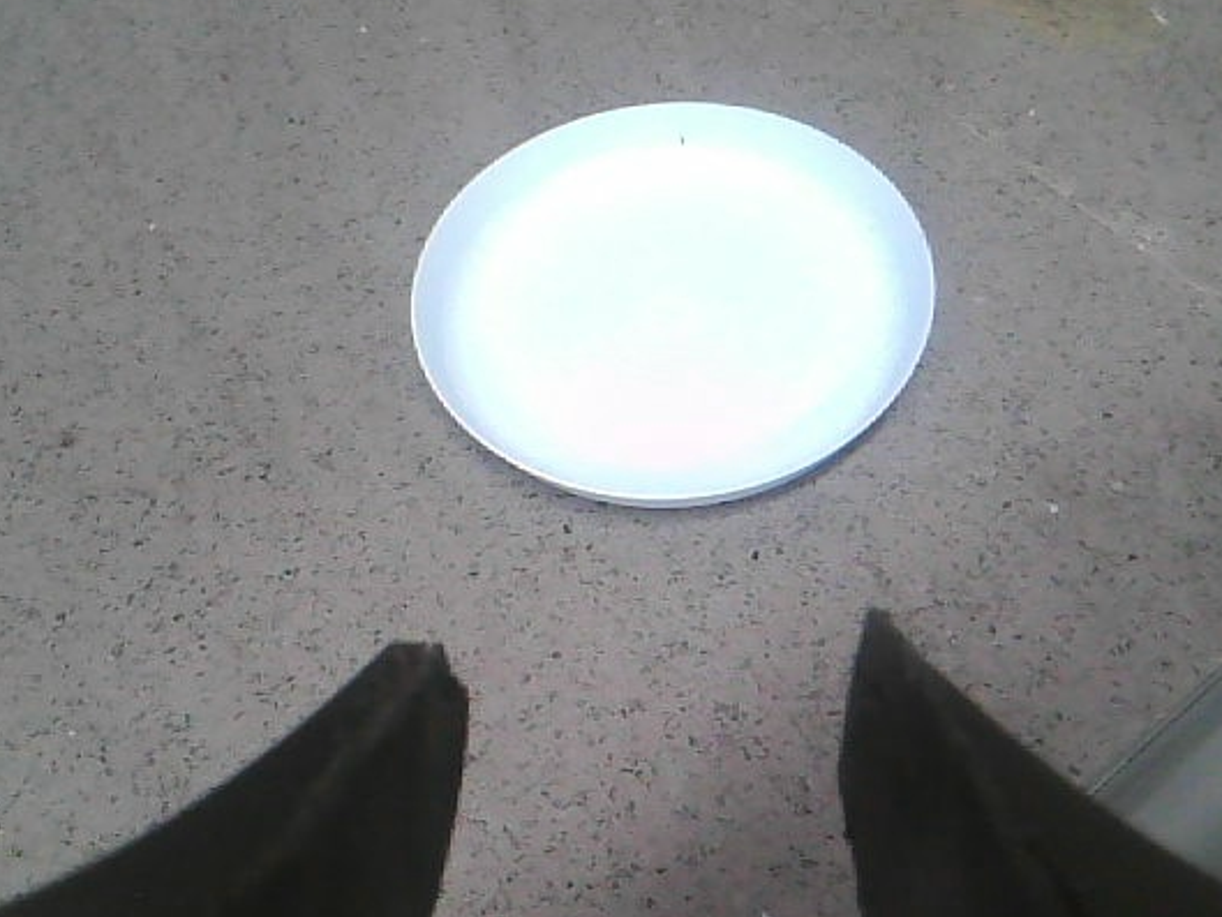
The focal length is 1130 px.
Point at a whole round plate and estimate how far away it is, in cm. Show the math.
Location: (675, 299)
Endpoints: (412, 304), (932, 304)
Apparent span = 932 − 412 = 520 px
Physical span ≈ 18.1 cm
Distance from the camera = focal length × physical span ÷ apparent span = 1130 × 18.1 ÷ 520 = 39.3 cm
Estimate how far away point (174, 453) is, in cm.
39.3
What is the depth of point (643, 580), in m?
0.355
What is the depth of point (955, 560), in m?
0.353
